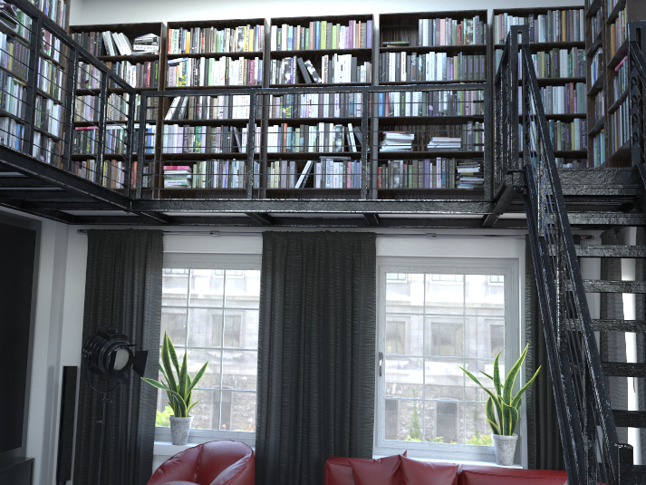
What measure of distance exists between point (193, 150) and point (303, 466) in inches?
107

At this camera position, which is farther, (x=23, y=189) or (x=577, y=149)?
(x=577, y=149)

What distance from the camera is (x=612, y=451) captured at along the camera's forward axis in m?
2.40

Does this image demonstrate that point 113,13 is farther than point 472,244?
Yes

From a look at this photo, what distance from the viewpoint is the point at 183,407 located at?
6.60 m

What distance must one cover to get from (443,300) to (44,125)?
11.3 feet

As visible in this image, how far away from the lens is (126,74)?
6.75 metres

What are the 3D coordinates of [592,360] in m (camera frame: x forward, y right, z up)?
(2.68, 0.87, -0.38)

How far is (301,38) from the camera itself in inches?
259

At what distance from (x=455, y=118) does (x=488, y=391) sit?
2.14 m

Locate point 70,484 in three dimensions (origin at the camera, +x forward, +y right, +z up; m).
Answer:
(6.74, -2.13, -2.04)

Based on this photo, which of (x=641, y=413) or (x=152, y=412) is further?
(x=152, y=412)

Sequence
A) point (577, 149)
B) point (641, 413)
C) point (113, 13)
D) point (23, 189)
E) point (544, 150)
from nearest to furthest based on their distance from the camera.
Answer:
1. point (641, 413)
2. point (544, 150)
3. point (23, 189)
4. point (577, 149)
5. point (113, 13)

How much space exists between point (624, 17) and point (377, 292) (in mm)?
2920

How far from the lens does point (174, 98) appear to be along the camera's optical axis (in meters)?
6.94

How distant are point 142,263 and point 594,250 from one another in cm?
399

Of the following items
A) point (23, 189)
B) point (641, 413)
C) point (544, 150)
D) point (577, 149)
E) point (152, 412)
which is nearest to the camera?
point (641, 413)

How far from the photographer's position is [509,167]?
15.0 feet

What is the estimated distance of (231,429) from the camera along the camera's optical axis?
22.2 feet

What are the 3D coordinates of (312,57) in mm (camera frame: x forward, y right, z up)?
(6716, -92, 1557)

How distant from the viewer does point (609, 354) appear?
18.9 ft

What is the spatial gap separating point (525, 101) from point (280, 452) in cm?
344

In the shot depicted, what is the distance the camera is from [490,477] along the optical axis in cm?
596
